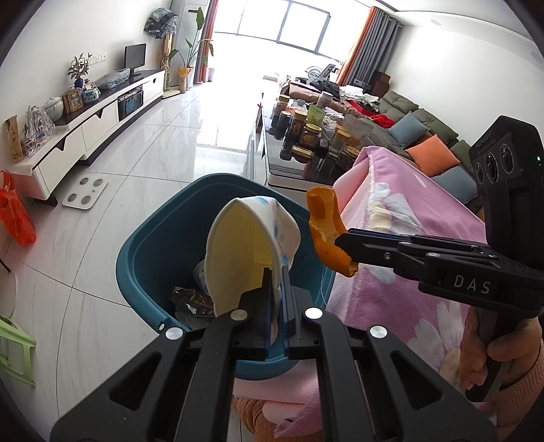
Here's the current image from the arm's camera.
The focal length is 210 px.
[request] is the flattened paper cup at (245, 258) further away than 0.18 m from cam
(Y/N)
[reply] N.
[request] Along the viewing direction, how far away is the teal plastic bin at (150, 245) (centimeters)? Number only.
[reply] 18.8
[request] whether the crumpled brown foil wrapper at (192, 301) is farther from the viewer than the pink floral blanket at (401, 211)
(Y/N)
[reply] Y.
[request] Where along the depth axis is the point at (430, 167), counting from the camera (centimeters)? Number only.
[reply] 143.8
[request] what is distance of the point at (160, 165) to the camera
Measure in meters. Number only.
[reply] 1.239
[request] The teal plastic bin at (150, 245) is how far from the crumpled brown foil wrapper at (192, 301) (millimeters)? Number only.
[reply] 96
